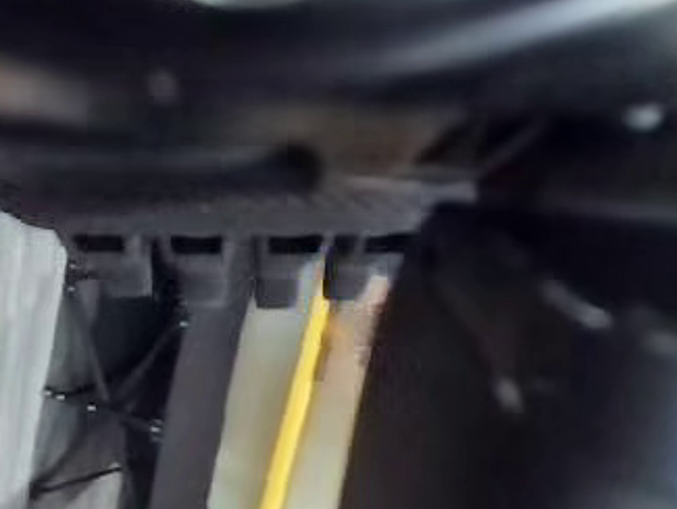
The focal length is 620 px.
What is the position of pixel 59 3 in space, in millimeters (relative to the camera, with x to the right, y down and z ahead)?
(-20, -18, 46)

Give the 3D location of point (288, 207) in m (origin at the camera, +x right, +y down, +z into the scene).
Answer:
(-0.006, -0.005, 0.069)

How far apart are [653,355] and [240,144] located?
0.035 m

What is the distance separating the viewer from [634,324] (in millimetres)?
43

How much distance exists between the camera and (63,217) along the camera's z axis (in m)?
0.075

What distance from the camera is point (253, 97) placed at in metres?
0.052

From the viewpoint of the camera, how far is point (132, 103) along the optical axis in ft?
0.168

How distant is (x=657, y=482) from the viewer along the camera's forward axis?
0.139ft

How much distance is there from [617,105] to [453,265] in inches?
0.72

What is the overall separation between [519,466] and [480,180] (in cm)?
2.6

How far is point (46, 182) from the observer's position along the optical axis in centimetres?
6.0

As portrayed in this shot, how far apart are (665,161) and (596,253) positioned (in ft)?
0.038

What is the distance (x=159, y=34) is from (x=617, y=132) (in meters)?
0.037

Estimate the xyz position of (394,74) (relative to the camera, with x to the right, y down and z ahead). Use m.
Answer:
(0.004, -0.013, 0.051)

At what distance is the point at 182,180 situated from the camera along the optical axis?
6.1 cm

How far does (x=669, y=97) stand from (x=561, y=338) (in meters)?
0.024

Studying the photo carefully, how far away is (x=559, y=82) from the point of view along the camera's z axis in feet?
0.174

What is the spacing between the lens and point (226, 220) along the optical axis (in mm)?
75
